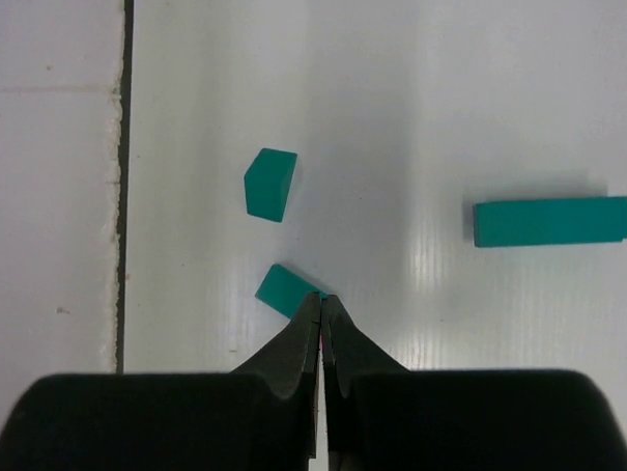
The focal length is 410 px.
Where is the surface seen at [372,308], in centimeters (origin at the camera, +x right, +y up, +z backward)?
(4.0, -4.9, -27.0)

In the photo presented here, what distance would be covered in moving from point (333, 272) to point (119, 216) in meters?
0.162

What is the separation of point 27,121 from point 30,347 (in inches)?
6.64

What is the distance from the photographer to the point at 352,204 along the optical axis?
0.895 ft

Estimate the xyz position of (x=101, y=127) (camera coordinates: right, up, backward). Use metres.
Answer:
(-0.154, 0.078, -0.300)

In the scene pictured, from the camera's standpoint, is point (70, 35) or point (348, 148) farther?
point (70, 35)

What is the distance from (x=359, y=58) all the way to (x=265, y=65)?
0.210ft

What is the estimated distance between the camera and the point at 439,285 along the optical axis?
263 mm

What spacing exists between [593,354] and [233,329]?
0.773ft

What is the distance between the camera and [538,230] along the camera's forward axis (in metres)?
0.219

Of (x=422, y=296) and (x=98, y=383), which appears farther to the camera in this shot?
(x=422, y=296)

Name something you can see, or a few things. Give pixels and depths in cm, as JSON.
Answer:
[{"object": "bar", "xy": [551, 221], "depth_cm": 21.7}]

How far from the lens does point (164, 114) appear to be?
0.297 m

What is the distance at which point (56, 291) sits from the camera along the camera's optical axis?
1.007ft

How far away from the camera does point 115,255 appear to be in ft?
0.985

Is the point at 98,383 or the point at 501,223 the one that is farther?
the point at 501,223

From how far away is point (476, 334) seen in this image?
0.258m

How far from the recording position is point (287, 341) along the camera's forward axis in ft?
0.328
